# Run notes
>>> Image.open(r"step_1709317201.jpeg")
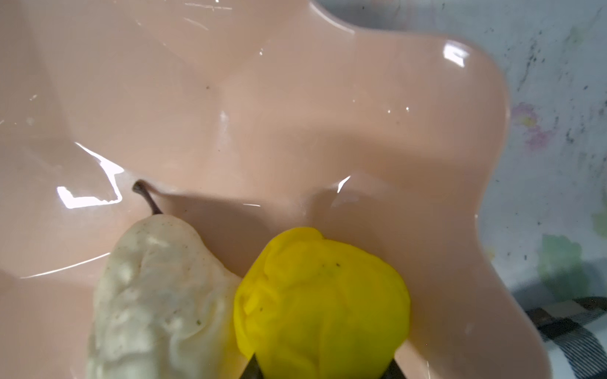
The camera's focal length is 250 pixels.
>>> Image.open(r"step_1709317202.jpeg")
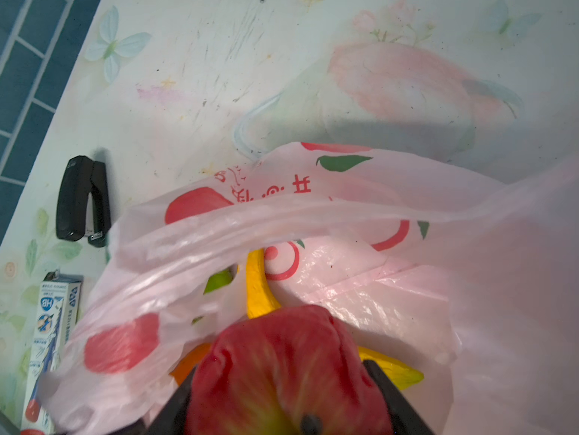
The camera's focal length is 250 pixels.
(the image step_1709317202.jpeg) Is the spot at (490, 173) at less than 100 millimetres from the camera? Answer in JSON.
{"value": false}
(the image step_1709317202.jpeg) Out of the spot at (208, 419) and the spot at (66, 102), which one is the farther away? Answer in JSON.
{"value": "spot at (66, 102)"}
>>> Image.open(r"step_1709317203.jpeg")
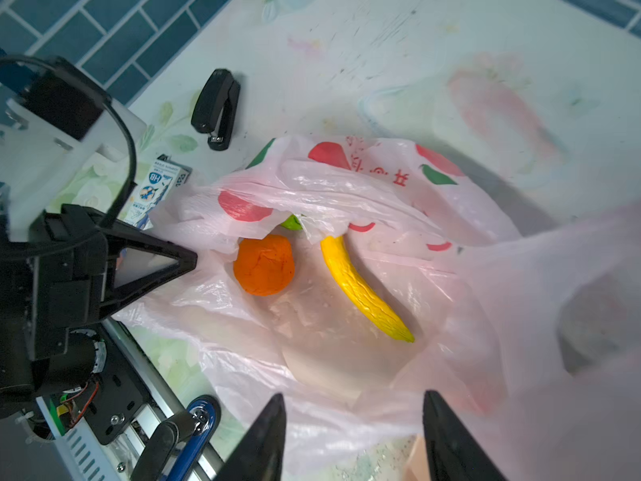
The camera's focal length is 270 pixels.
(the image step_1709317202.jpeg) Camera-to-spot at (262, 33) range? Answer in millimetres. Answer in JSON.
{"value_mm": 314}
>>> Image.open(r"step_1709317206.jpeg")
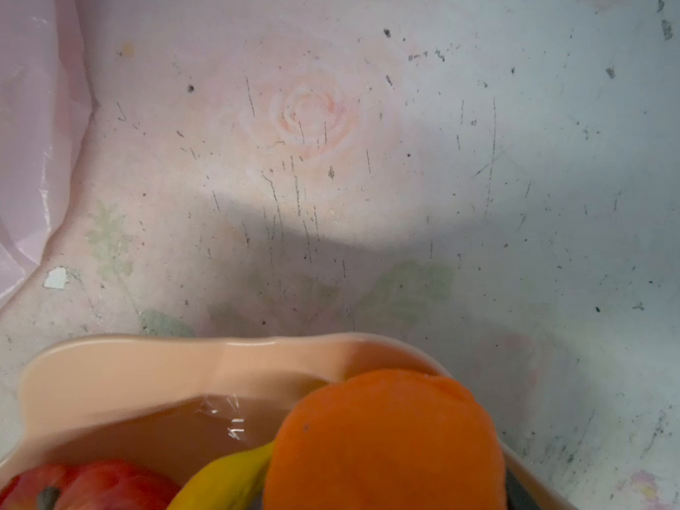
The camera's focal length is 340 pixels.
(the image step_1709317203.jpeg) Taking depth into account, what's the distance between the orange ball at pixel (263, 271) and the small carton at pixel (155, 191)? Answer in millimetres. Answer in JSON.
{"value_mm": 216}
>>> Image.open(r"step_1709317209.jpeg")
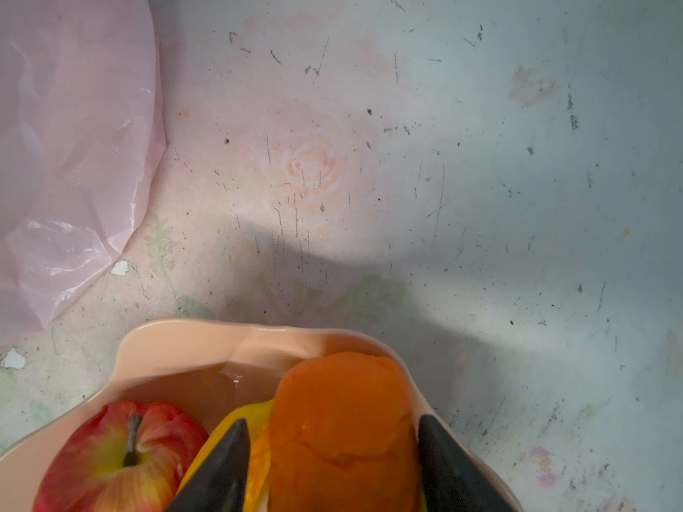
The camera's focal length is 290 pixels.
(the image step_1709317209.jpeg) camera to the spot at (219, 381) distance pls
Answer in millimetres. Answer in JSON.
{"value_mm": 160}
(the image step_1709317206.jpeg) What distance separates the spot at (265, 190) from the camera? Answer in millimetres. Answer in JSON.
{"value_mm": 171}
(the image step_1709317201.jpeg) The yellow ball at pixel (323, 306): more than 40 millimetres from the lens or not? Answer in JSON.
{"value": true}
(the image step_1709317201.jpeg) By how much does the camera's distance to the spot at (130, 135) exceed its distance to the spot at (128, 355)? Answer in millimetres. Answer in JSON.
{"value_mm": 29}
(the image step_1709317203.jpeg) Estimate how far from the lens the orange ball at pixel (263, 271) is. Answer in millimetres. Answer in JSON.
{"value_mm": 317}
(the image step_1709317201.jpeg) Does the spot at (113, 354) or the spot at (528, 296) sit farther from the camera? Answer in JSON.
{"value": "spot at (528, 296)"}
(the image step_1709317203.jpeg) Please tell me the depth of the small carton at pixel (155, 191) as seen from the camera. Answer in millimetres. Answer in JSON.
{"value_mm": 413}
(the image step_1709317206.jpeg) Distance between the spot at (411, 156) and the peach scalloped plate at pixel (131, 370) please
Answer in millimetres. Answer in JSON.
{"value_mm": 138}
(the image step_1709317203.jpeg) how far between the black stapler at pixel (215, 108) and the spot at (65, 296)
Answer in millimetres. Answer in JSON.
{"value_mm": 296}
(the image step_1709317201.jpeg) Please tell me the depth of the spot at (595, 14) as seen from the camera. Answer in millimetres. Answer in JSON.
{"value_mm": 130}
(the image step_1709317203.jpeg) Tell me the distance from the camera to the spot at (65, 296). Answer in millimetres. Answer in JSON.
{"value_mm": 171}
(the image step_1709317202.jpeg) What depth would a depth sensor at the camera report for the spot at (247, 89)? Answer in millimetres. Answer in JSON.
{"value_mm": 306}
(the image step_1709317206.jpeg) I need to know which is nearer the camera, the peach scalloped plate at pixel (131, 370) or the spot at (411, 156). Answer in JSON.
{"value": "peach scalloped plate at pixel (131, 370)"}
